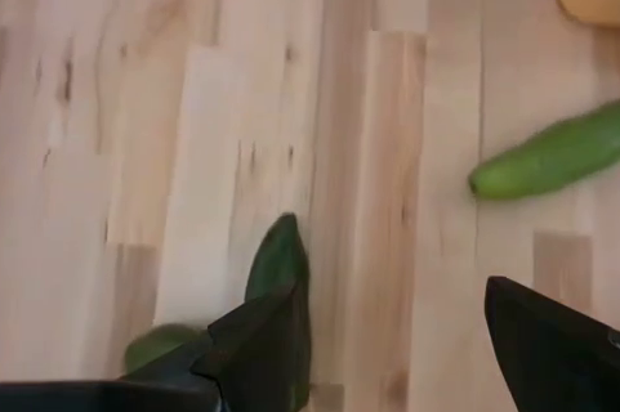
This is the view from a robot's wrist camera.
fingertip advance needed to reach the cucumber seen at (x=597, y=138):
18.8 cm.
the cucumber seen at (x=597, y=138) lateral displacement relative to the gripper:
Right by 15.2 cm.
